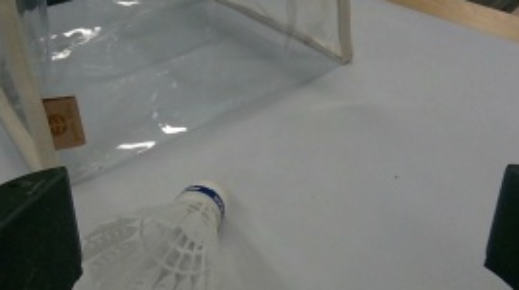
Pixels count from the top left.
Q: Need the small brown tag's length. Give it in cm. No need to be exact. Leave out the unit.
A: 3
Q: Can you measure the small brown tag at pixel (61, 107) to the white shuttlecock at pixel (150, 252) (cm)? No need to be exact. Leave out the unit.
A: 9
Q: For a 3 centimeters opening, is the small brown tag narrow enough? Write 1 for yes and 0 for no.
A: 1
